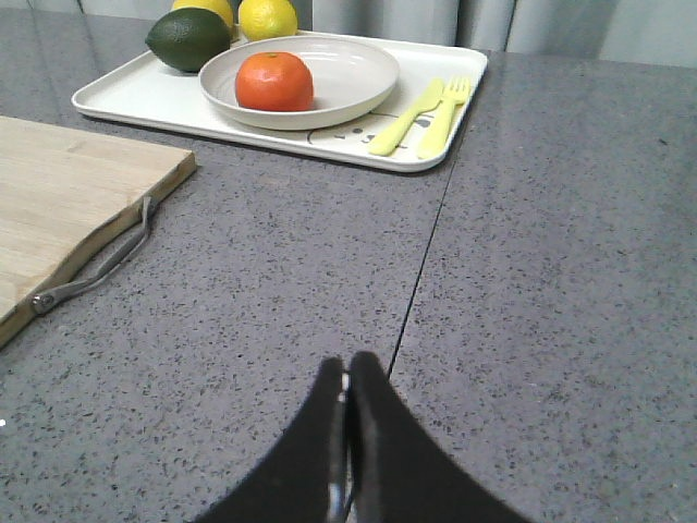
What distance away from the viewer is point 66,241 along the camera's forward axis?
1.154 ft

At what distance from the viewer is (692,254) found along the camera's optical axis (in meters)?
0.362

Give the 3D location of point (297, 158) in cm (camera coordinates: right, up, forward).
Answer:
(-4.1, 7.9, 46.8)

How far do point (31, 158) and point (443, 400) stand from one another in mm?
377

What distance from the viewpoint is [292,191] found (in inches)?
16.85

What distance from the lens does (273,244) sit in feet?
1.230

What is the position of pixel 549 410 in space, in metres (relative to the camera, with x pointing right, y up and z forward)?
(0.103, -0.081, 0.271)

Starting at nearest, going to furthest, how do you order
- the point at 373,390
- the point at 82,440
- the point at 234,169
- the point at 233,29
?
the point at 373,390 → the point at 82,440 → the point at 234,169 → the point at 233,29

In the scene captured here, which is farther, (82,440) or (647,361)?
(647,361)

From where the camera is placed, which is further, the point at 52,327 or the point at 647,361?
the point at 52,327

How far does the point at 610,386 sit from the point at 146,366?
247mm

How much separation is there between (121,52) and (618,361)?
2.115 ft

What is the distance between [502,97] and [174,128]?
328 millimetres

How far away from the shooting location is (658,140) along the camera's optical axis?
483 mm

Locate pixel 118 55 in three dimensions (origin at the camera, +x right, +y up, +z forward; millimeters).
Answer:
(-279, 238, 664)

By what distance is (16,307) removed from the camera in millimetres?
308

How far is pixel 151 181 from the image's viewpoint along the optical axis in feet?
1.337

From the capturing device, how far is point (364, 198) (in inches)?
16.48

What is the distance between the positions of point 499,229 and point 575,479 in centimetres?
18.5

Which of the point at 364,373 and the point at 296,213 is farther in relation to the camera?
the point at 296,213

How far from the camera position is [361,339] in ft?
1.009

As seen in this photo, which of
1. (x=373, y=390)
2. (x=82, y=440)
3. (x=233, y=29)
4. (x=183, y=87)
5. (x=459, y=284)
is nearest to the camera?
(x=373, y=390)

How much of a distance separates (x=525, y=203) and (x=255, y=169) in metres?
0.220
